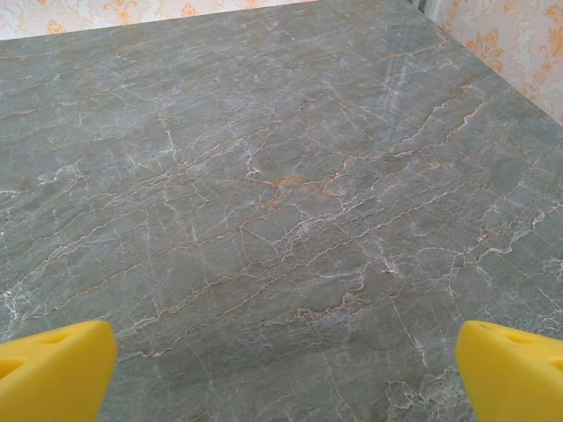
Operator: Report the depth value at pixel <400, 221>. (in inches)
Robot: 7.6 inches.
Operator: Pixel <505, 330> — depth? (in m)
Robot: 0.083 metres.
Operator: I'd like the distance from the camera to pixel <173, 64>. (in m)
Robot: 0.304 metres.
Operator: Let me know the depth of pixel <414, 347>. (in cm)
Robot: 15.1 centimetres.
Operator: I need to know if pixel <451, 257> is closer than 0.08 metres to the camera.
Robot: Nope.
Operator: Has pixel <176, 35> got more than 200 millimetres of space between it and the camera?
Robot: Yep.
